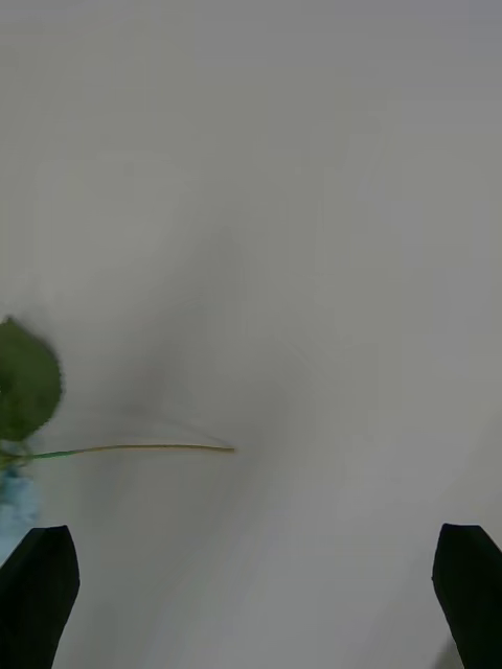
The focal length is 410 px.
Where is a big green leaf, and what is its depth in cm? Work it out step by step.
Pixel: (30, 379)
Edges: (30, 333), (30, 434)
Apparent size = 434 - 333 = 101 px
True size: about 9.1 cm
Depth = focal length * true size / apparent size = 410 * 9.1 / 101 = 36.9 cm
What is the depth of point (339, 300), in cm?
29.3
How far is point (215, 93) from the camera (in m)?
0.313
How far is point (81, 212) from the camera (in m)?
0.353
